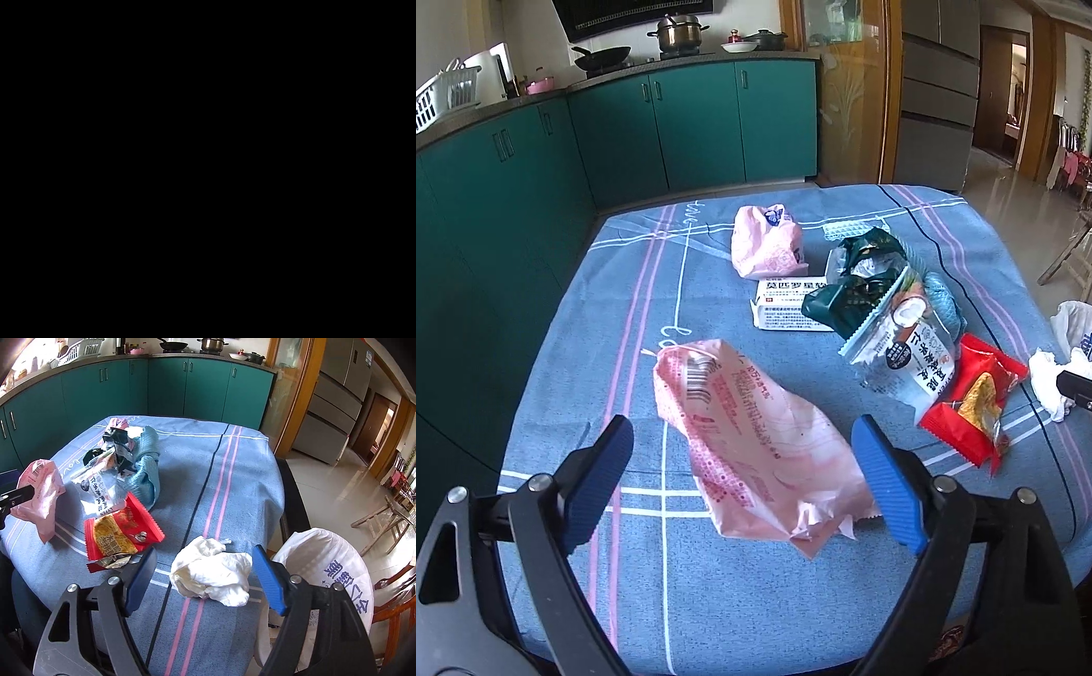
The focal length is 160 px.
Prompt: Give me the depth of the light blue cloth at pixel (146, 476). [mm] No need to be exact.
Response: 187 mm

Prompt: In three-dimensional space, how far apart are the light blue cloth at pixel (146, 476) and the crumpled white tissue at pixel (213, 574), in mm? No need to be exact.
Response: 140 mm

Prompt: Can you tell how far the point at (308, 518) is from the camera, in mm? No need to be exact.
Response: 895 mm

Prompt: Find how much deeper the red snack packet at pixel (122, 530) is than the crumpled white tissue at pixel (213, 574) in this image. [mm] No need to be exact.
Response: 30 mm

